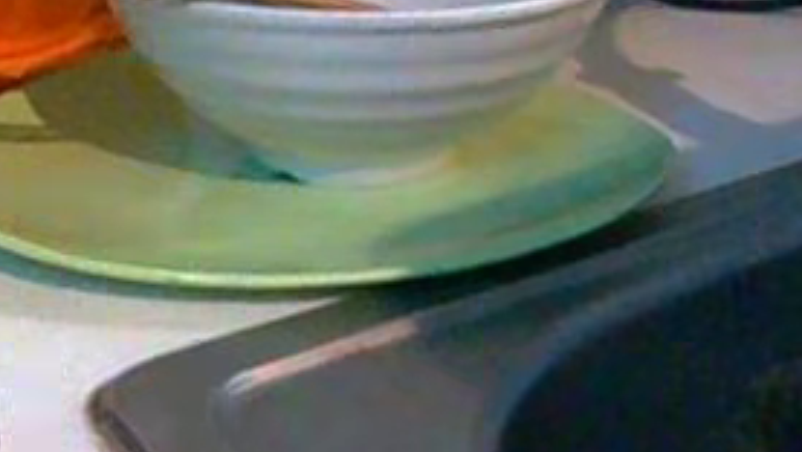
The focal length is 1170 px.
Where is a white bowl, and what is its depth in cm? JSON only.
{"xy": [334, 94], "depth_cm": 30.4}
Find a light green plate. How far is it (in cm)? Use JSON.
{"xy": [82, 172], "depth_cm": 36.3}
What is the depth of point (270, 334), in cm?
28.2
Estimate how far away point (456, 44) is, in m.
0.293
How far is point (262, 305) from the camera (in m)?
0.296
